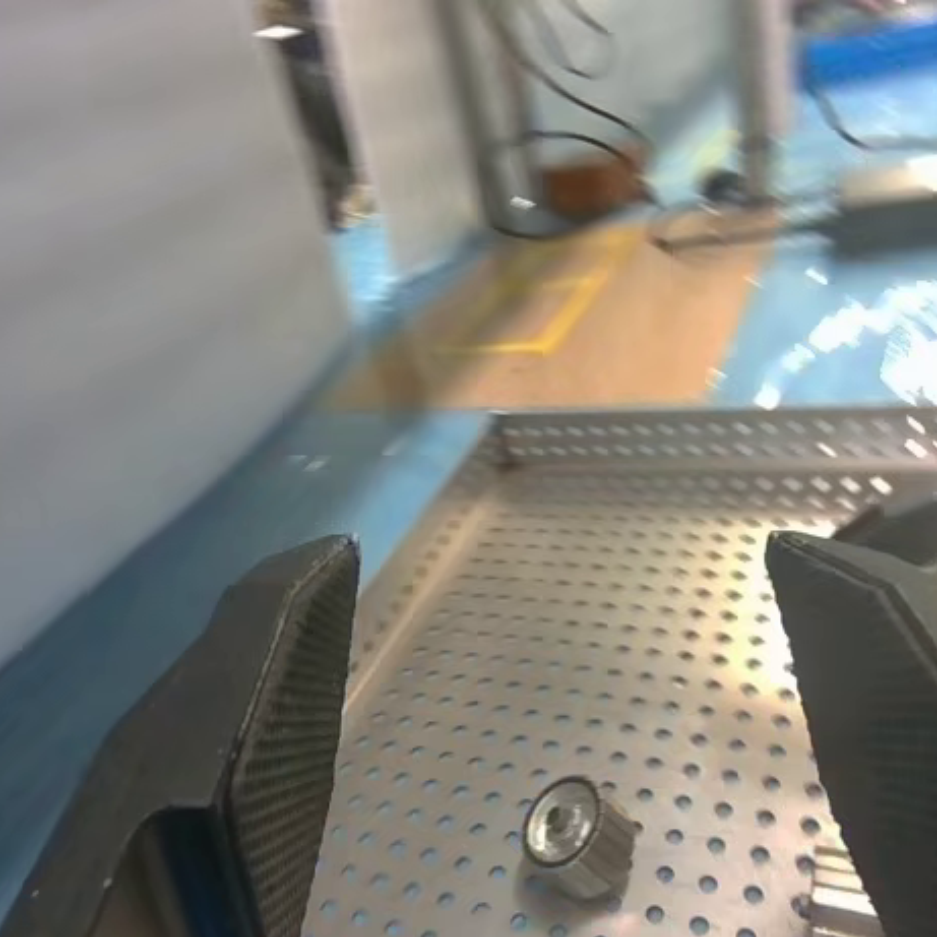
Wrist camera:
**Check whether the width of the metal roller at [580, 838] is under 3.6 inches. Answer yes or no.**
Yes

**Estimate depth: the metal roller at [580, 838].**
The metal roller at [580, 838] sits about 10.6 inches away.

